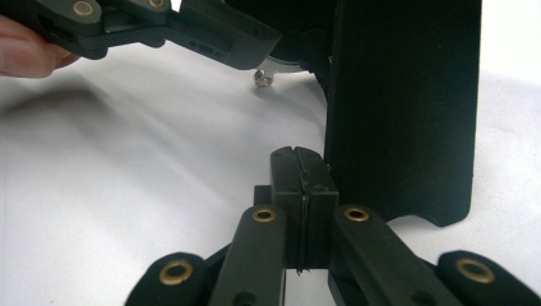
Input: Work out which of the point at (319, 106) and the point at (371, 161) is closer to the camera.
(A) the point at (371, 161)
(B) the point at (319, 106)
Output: A
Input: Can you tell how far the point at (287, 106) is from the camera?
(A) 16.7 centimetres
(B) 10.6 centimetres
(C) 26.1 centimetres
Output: A
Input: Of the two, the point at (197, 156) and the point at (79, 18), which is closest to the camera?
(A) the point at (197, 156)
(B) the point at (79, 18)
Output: B
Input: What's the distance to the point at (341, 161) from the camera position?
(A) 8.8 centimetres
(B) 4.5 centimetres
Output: A
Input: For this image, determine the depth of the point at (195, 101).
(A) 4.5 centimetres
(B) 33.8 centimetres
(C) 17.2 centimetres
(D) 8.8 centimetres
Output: C
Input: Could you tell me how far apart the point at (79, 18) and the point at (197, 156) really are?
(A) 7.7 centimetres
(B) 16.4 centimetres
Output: A
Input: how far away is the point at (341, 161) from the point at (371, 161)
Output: 1.0 centimetres.
